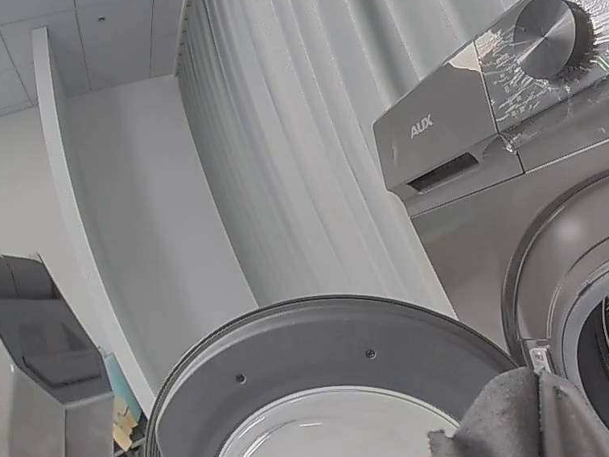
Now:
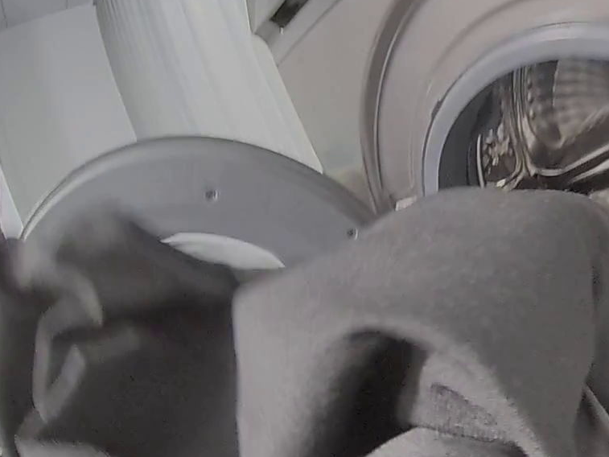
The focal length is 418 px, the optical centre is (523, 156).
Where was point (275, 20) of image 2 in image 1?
[414, 184]
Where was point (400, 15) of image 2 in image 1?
[550, 212]
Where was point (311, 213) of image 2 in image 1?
[461, 369]
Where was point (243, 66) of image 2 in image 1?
[333, 160]
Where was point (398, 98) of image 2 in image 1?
[542, 273]
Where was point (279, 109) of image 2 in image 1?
[369, 203]
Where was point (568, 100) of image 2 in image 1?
out of view
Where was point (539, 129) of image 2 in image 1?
out of view
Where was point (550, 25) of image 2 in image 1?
out of view
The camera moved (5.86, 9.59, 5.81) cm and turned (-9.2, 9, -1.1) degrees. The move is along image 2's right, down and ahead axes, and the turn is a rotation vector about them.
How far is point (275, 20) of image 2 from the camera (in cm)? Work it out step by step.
In image 1: (414, 184)
Lens distortion: too large to triangulate
Estimated depth ≈ 37.0 cm
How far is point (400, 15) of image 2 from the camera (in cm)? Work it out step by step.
In image 1: (550, 212)
Lens distortion: too large to triangulate
Estimated depth ≈ 29.6 cm
